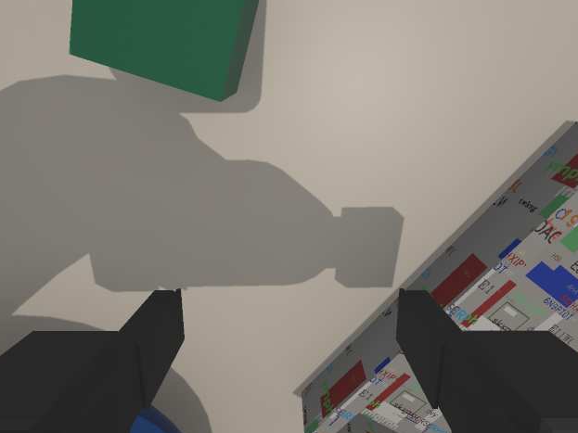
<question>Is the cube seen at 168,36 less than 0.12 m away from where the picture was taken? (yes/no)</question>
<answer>Yes.</answer>
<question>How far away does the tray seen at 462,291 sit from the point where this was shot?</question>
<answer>0.108 m.</answer>
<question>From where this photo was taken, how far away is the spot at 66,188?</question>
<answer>0.112 m.</answer>
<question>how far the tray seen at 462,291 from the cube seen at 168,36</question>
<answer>0.104 m.</answer>
